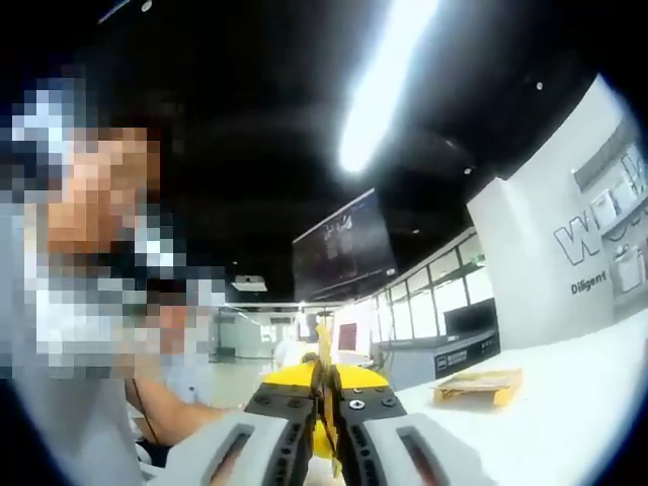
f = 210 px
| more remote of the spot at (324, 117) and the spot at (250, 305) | The spot at (250, 305) |
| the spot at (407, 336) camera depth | 5.00m |
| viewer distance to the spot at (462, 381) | 0.45m |
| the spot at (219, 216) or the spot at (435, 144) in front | The spot at (435, 144) |
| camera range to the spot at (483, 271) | 2.94m |
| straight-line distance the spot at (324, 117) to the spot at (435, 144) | 1.27m |
